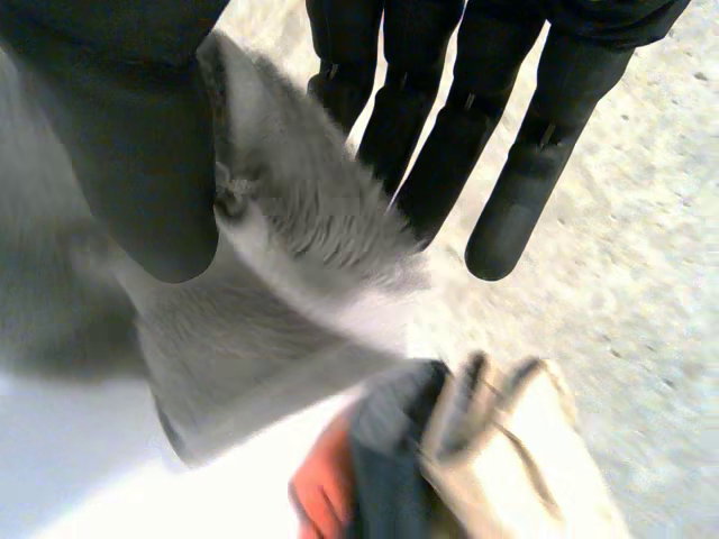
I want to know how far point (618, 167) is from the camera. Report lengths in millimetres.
about 524 mm
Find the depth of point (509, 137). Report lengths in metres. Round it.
about 0.56 m
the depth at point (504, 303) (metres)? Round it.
about 0.61 m
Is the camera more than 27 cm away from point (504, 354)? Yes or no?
yes
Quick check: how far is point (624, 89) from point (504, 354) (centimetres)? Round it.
about 37 cm
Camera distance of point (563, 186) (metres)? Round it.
about 0.55 m
